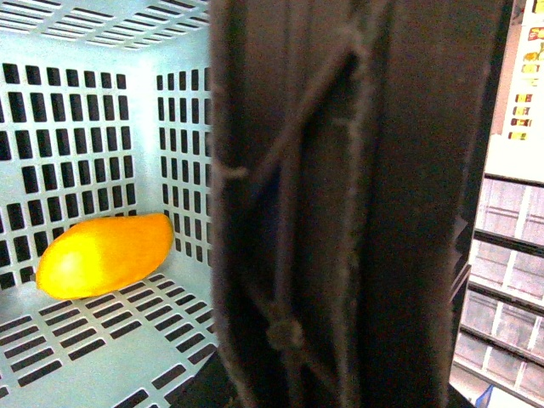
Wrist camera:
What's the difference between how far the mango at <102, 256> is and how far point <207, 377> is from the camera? 19 centimetres
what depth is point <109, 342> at 25 centimetres
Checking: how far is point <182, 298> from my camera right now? 30 centimetres
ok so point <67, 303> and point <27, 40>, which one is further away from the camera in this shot Point <67, 303>
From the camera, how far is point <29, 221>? 26 centimetres
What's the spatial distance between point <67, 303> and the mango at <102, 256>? 6 centimetres
